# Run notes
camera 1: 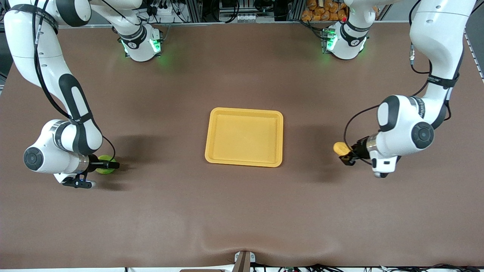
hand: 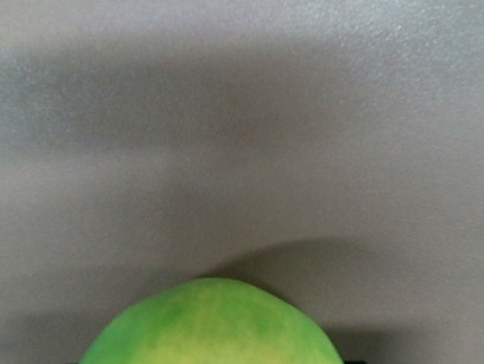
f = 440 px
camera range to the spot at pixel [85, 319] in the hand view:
15.2cm
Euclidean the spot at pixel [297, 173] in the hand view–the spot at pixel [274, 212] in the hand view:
1.4cm
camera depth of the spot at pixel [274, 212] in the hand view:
13.8cm
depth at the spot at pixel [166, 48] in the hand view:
12.8cm
